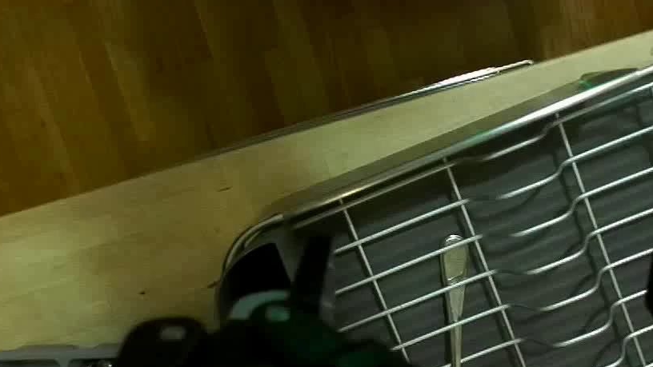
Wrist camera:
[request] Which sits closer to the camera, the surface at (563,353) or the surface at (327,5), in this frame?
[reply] the surface at (563,353)
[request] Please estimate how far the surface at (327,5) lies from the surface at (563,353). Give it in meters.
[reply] 1.05 meters
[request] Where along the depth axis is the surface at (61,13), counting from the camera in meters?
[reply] 1.40 meters
